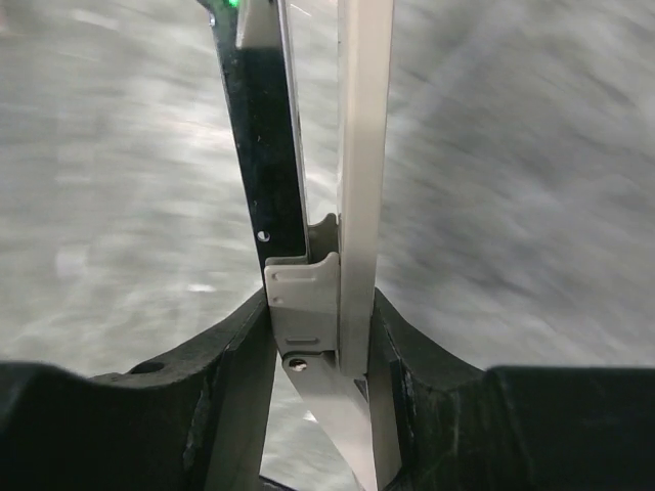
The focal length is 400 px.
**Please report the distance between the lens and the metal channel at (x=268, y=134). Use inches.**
Roughly 3.6 inches.

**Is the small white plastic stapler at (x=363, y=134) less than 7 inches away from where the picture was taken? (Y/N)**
Y

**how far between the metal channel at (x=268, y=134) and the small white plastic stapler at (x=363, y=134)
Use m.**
Around 0.022 meters.

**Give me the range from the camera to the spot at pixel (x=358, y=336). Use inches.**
Close to 4.6 inches.

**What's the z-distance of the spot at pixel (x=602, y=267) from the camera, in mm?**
It's roughly 180 millimeters from the lens.

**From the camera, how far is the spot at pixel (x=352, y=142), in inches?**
Its depth is about 3.3 inches.

